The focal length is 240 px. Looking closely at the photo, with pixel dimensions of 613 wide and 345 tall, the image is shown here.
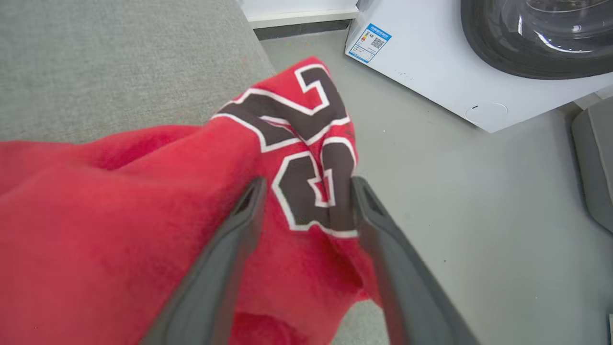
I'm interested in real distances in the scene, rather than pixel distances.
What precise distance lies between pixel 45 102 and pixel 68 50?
3.6cm

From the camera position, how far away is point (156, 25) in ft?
0.51

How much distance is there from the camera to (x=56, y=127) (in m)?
0.12

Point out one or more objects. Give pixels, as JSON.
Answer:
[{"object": "garment", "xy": [143, 201]}, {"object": "grey floor", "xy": [479, 215]}, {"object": "white washing machine", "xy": [430, 72]}]

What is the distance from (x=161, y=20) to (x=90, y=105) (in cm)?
7.9

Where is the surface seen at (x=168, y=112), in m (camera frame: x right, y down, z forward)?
(-0.083, -0.035, 0.140)

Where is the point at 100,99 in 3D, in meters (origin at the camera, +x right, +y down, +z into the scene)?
(-0.116, -0.040, 0.128)

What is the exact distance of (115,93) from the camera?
0.432ft

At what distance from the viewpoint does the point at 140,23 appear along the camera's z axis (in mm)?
153

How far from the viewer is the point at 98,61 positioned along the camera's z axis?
0.13 m

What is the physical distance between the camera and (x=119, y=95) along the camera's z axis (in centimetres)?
13.2

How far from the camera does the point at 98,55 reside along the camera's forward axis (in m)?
0.14

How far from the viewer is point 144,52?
0.487 ft
